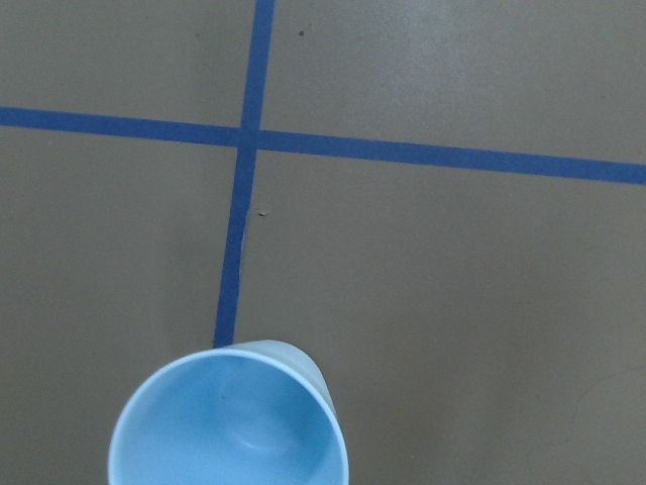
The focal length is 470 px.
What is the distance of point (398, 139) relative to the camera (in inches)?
9.26

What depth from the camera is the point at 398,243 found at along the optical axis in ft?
0.763

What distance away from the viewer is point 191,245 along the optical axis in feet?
0.780

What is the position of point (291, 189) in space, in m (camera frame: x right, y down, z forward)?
(-0.016, -0.026, 0.237)

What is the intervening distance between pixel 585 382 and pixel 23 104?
0.320 metres

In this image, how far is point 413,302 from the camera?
9.09 inches

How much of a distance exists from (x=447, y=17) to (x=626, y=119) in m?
0.102

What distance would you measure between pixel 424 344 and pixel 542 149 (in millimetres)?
113

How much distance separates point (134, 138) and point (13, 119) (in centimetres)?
6.7

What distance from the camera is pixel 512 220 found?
0.231 metres

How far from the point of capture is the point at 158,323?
0.776ft

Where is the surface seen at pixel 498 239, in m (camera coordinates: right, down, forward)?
(0.087, 0.000, 0.230)

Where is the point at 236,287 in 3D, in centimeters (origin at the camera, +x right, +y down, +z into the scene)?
(-4.4, 2.4, 23.5)

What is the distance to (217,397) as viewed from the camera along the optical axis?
228 millimetres

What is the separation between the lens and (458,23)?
9.30 inches

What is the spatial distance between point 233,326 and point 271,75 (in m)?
0.130

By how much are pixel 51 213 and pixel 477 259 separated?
0.720ft

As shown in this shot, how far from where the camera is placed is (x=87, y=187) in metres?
0.242
